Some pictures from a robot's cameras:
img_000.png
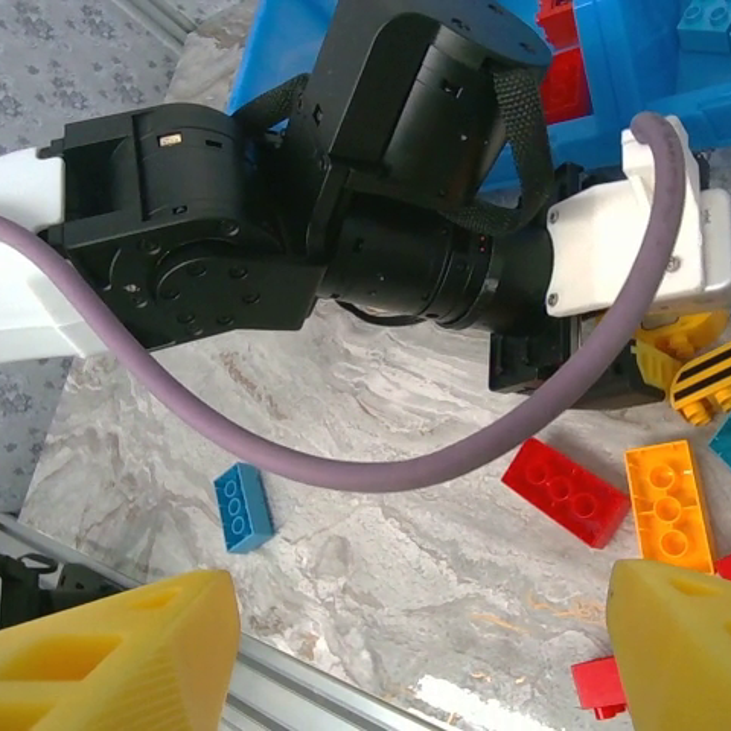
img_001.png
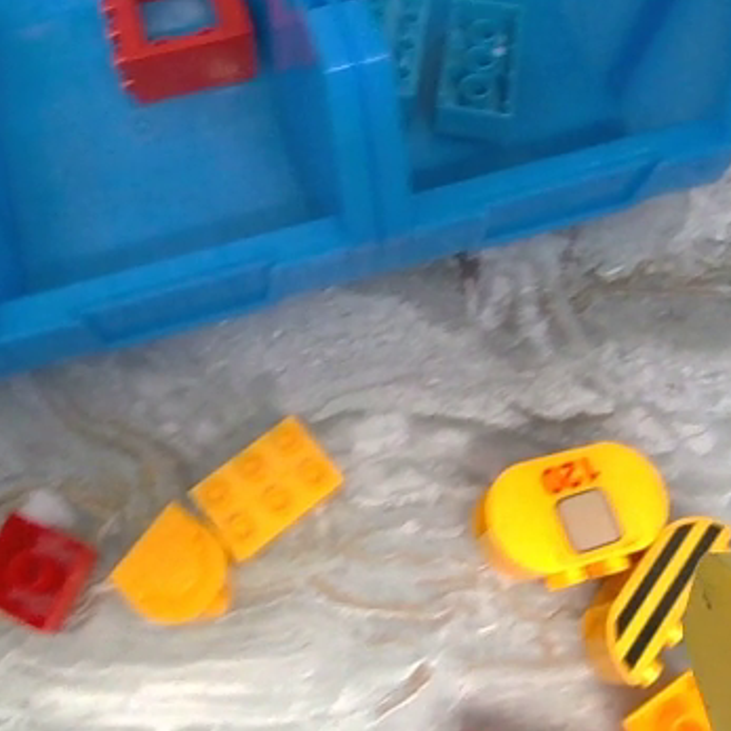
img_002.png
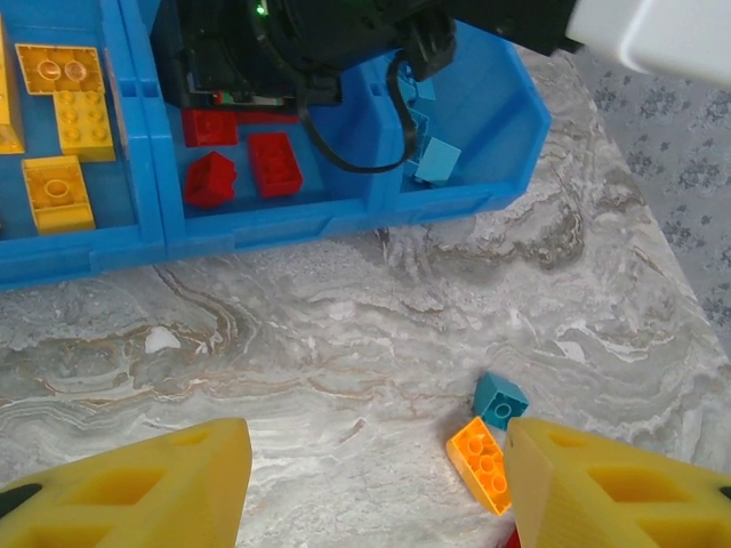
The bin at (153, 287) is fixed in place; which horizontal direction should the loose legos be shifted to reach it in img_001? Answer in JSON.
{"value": "left"}
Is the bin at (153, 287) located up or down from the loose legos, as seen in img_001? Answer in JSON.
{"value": "up"}
